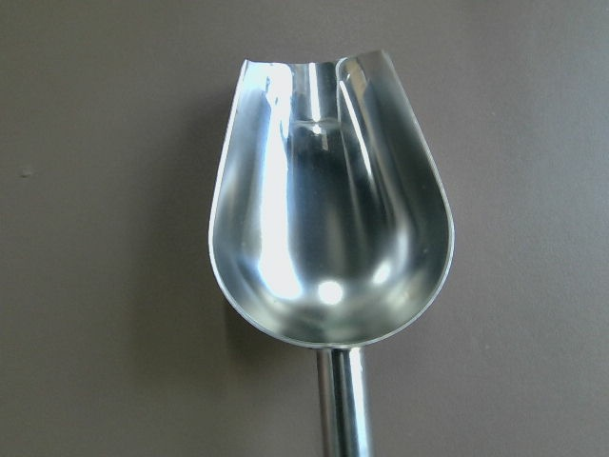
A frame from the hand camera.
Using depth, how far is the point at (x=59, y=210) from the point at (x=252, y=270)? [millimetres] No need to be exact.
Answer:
Approx. 115 mm
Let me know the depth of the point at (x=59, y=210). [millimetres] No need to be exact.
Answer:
Approx. 224 mm
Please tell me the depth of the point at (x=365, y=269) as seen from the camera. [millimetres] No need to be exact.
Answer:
Approx. 188 mm
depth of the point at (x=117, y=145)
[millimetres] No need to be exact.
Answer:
Approx. 228 mm
